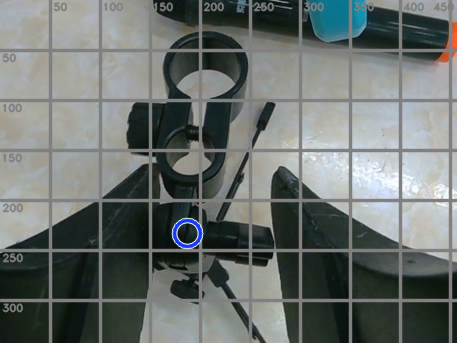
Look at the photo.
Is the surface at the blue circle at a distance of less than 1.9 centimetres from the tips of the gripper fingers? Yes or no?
No
